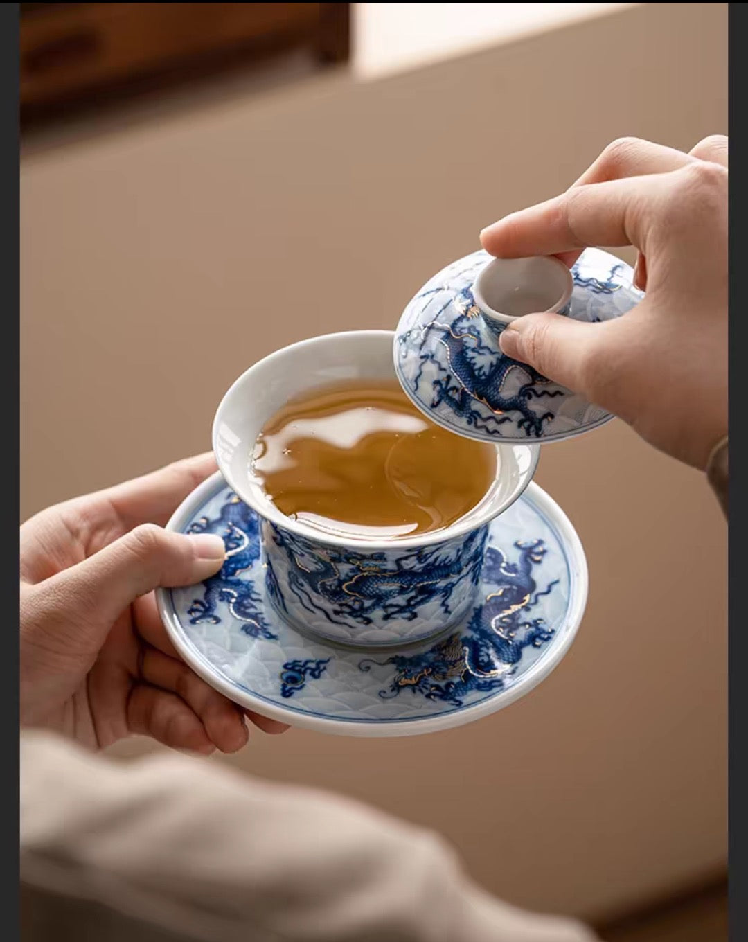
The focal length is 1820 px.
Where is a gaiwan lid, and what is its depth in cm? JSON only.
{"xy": [473, 350], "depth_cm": 50.0}
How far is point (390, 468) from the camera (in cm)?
54.3
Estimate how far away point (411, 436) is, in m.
0.552
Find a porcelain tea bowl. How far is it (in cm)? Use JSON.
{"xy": [352, 562], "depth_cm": 51.1}
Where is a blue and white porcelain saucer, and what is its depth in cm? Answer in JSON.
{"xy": [379, 677], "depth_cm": 53.1}
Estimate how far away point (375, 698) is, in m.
0.524
